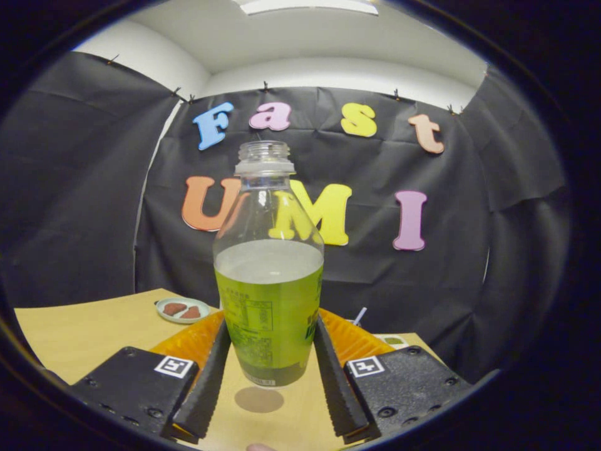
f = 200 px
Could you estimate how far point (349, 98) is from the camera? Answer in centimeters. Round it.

89 cm.

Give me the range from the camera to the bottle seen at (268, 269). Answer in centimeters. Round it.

9 cm.

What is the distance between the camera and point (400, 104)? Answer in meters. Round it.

0.86 m.

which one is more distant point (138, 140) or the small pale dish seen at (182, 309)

Point (138, 140).

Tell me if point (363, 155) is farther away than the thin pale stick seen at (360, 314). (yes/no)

Yes.

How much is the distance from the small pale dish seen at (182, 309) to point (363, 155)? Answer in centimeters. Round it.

105 cm.

